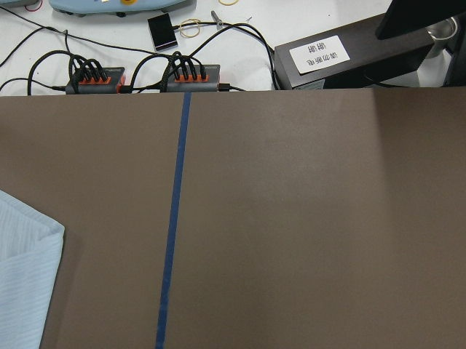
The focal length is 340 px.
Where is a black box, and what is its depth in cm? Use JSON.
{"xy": [377, 59], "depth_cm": 50.5}
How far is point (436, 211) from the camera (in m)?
0.391
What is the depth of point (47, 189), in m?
0.447
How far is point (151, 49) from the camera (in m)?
0.635
